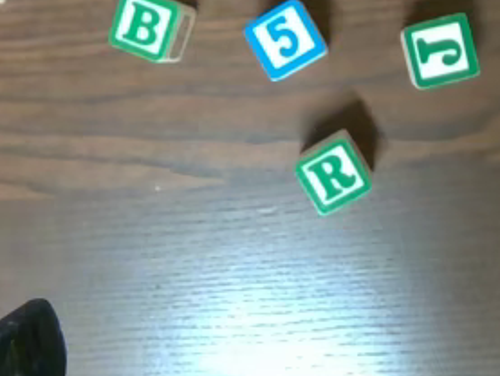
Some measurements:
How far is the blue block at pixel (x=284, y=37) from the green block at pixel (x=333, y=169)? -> About 0.068 meters apart.
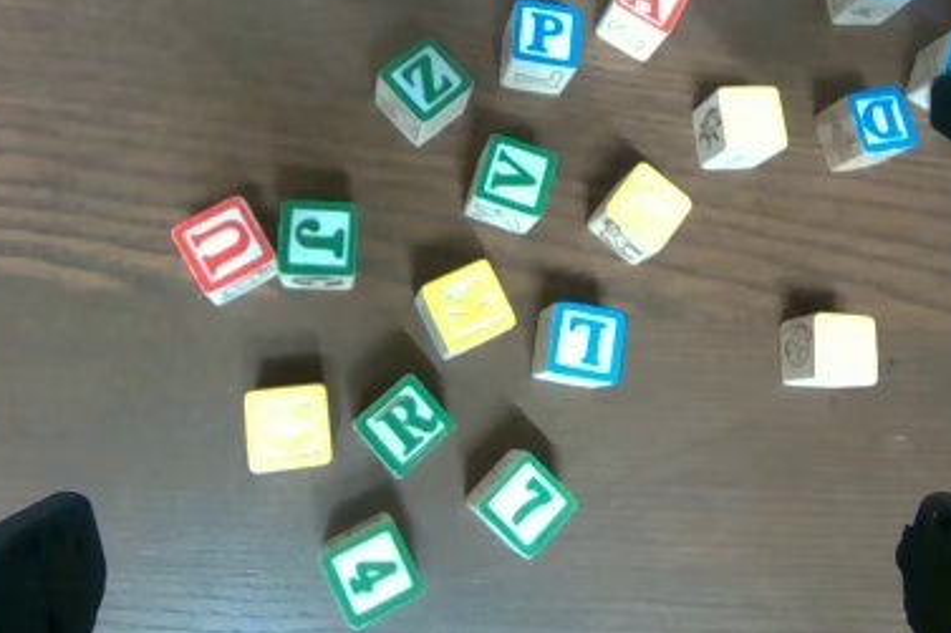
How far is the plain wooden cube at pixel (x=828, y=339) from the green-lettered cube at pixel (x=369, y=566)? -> About 0.214 meters apart.
